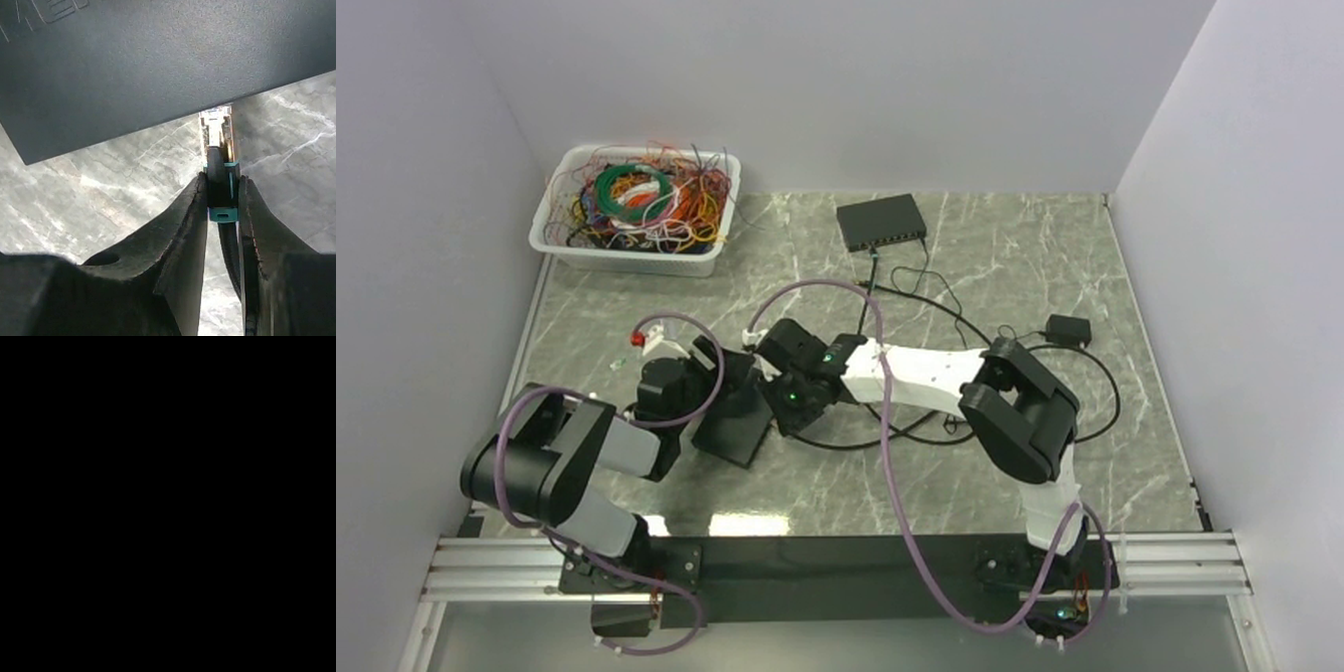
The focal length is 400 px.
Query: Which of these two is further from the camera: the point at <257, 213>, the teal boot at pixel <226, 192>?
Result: The teal boot at pixel <226, 192>.
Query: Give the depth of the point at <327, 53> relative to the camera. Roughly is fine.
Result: 10 centimeters.
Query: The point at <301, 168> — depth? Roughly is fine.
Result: 15 centimeters.
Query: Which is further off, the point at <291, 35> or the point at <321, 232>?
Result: The point at <321, 232>.
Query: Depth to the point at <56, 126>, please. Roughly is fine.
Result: 15 centimeters.
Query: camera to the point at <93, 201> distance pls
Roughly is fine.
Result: 21 centimeters.
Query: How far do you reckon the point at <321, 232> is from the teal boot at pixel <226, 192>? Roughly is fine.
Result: 5 centimeters.
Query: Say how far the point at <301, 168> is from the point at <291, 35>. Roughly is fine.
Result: 6 centimeters.
